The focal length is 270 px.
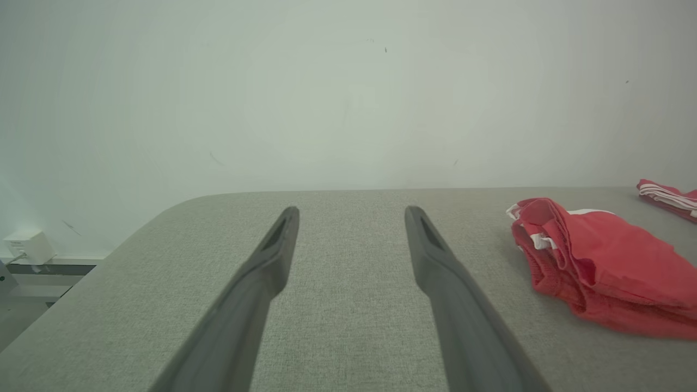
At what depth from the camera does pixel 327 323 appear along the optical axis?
236 mm

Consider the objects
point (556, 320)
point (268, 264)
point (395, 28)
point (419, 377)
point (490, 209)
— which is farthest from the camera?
point (395, 28)

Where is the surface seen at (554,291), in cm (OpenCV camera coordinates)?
(19.5, 8.0, 24.3)

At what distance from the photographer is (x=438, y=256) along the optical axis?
87 mm

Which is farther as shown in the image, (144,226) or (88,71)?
(88,71)

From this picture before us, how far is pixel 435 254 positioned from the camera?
3.46 inches

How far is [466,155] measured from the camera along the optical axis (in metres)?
0.65

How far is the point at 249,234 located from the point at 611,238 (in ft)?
1.38

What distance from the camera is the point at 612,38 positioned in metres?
0.54

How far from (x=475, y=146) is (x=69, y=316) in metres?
0.76

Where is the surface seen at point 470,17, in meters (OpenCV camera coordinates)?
(0.251, -0.393, 0.528)

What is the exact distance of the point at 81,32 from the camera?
513 millimetres

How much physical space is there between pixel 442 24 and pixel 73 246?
1.14 m

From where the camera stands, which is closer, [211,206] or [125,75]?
[211,206]

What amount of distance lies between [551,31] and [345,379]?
752 mm

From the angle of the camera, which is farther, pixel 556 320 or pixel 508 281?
pixel 508 281

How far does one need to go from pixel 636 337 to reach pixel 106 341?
0.47 metres

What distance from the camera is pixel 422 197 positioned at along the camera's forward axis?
45.4cm

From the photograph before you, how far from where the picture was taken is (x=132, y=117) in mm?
588

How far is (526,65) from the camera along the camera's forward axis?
566 millimetres

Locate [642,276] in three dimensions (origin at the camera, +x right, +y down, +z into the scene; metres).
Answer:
(0.247, 0.059, 0.207)

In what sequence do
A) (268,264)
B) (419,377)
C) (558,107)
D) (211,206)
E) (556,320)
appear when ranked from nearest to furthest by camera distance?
(268,264) → (419,377) → (556,320) → (211,206) → (558,107)

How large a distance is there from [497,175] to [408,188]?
9.14 inches
